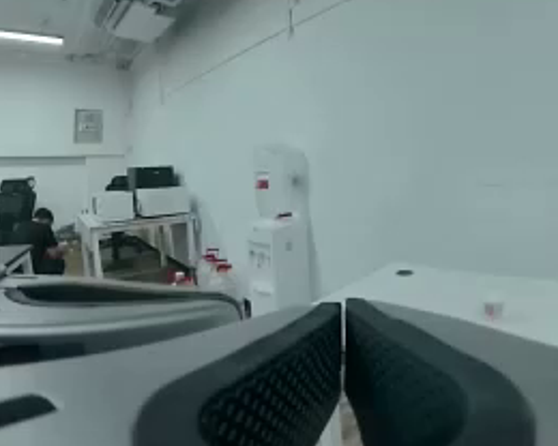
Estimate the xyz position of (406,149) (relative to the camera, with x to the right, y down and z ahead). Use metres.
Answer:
(0.611, -0.343, 1.452)

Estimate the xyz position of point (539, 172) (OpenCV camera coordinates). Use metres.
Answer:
(0.990, -0.148, 0.994)

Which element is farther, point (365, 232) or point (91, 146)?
point (91, 146)

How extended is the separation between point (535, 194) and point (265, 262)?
1497 mm

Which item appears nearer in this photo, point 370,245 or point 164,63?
point 370,245

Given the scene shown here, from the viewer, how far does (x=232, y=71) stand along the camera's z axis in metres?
2.608

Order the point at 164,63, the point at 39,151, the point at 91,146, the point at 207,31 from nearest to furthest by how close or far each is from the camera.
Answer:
the point at 207,31 → the point at 164,63 → the point at 39,151 → the point at 91,146

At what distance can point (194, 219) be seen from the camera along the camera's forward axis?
3.424 meters

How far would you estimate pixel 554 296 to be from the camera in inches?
30.52

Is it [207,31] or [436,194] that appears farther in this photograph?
[207,31]

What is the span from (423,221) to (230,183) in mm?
1805

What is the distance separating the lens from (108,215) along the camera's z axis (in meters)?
2.874

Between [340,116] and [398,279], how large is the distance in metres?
1.012

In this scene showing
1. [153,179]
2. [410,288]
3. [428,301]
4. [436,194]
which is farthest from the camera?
[153,179]

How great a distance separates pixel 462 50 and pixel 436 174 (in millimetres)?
583

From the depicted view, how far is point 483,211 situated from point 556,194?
1.025 feet

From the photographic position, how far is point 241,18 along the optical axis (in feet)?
7.932

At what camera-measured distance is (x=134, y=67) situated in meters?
5.114

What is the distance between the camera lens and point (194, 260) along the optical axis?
3536mm

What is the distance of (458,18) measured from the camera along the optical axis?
1.090m

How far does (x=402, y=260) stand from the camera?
1.594 m

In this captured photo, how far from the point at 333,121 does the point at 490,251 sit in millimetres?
1103

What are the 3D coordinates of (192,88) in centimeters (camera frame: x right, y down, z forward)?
(-97.3, -138.7, 329.2)
